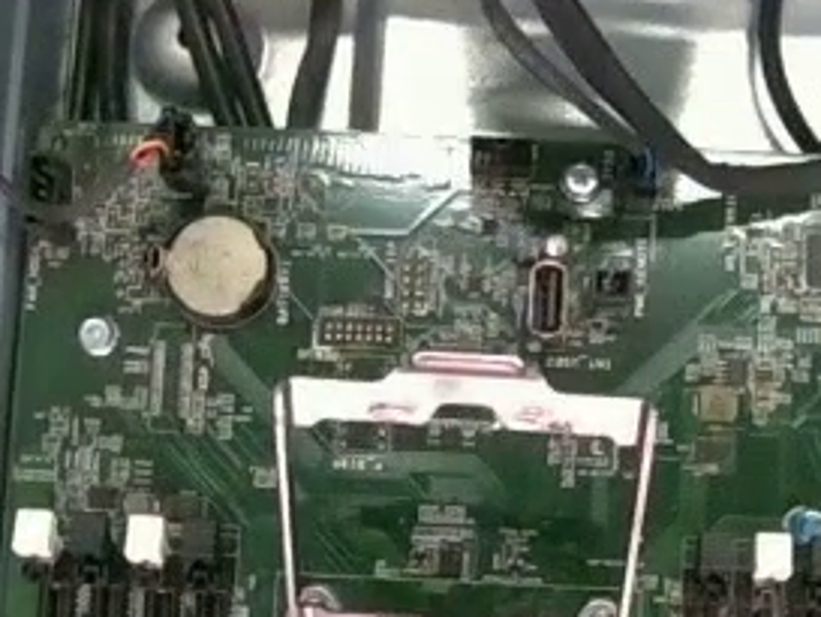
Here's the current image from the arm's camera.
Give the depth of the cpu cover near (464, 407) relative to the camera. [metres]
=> Approximately 0.233 metres
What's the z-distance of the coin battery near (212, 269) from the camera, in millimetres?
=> Approximately 233 millimetres
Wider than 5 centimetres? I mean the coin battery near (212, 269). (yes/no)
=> No
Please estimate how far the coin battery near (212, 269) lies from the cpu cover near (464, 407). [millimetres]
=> Approximately 56 millimetres
